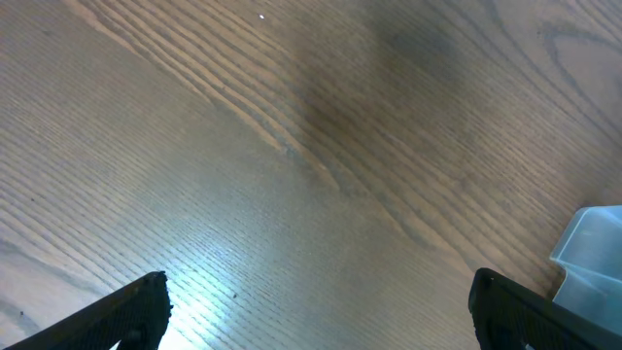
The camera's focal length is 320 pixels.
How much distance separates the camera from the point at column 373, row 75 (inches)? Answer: 11.7
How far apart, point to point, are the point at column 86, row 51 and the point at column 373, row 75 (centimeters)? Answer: 25.5
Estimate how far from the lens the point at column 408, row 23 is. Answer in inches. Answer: 11.9
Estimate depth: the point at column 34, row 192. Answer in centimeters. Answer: 26.3
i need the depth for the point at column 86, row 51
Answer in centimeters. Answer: 27.2
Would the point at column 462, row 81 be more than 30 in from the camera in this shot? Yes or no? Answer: No
